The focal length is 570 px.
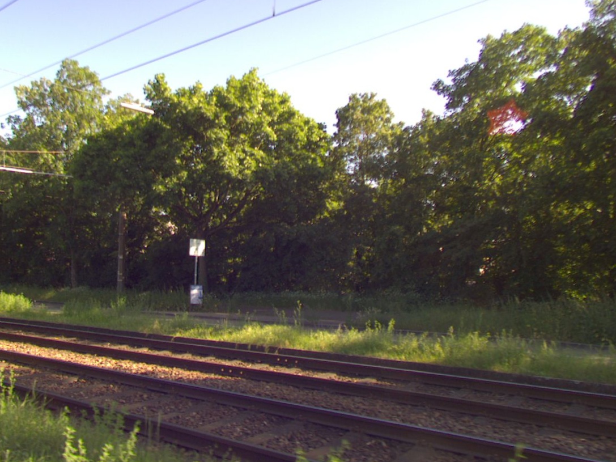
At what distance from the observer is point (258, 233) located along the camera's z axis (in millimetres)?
34359

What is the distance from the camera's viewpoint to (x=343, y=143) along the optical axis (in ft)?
108

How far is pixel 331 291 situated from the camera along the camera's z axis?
27.8 m

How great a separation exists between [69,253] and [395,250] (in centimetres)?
2294

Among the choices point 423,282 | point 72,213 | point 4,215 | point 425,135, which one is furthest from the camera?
point 4,215

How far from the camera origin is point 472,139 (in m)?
24.9

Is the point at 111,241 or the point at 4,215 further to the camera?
the point at 4,215

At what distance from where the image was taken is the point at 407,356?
9772mm

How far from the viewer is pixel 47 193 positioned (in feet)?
119

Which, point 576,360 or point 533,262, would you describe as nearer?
point 576,360

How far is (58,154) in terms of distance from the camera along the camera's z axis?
35.8 meters

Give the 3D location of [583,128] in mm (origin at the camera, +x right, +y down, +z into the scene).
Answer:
(8946, -3240, 20585)

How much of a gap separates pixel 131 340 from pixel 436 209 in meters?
18.9

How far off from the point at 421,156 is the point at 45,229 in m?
27.9

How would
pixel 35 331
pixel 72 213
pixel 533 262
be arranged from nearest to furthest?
pixel 35 331
pixel 533 262
pixel 72 213

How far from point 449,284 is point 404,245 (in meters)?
3.28

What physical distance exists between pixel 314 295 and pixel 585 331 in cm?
1403

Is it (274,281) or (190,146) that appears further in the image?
(274,281)

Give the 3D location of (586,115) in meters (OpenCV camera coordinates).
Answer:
(8.90, -3.60, 20.29)

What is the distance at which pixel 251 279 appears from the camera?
29973mm

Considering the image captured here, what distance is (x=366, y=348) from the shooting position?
1037 centimetres

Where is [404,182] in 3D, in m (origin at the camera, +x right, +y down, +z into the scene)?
(4.50, -2.21, 28.13)

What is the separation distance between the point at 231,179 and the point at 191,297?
8.55 meters
